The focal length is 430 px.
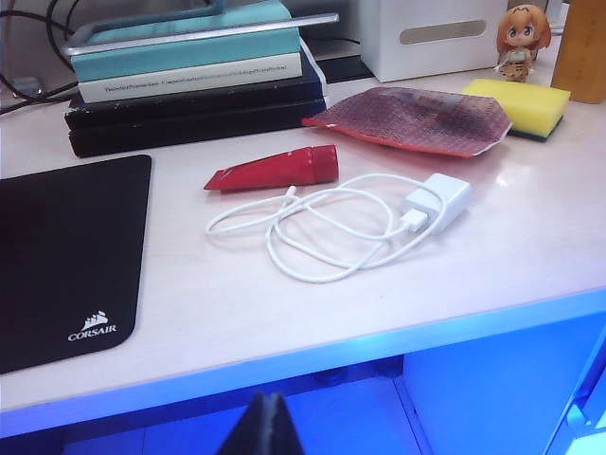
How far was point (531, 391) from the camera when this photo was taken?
46.3 cm

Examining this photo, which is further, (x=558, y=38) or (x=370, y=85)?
(x=558, y=38)

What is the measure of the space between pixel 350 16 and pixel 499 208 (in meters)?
0.478

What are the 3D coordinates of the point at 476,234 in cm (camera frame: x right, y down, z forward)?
(12.5, 0.4, 32.6)

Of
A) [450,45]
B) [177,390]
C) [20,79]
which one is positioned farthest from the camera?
[20,79]

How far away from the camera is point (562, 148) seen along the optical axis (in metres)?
0.418

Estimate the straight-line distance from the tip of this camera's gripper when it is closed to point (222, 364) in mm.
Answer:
168

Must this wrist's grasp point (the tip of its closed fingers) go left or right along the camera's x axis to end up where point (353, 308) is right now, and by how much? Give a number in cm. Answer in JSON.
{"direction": "right", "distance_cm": 3.7}

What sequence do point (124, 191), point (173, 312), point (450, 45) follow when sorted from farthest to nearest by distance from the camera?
point (450, 45) > point (124, 191) > point (173, 312)

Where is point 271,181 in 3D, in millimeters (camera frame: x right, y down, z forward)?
(-37, -43, 394)

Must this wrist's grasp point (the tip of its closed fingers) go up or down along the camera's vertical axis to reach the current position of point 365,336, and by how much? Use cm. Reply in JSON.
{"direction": "down", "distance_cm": 2.7}

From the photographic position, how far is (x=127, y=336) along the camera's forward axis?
0.271 m

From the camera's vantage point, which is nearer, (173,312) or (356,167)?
(173,312)

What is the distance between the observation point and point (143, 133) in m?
0.486

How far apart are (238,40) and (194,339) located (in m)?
0.360

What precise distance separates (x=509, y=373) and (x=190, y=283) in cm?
39.3

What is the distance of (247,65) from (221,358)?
1.170ft

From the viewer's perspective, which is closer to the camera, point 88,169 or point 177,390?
point 177,390

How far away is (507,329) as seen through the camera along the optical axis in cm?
27.7

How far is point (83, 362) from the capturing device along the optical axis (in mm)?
260

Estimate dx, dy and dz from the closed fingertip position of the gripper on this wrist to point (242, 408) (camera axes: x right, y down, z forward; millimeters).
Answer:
(-154, 391, 937)

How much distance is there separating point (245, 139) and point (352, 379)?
0.770m

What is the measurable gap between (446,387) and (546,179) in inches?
18.67

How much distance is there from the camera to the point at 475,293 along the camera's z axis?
279mm

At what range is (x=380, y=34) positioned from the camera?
0.569 m

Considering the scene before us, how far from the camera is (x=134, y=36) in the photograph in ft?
1.634

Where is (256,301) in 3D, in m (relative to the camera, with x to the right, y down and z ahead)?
(-0.037, 0.049, 0.288)
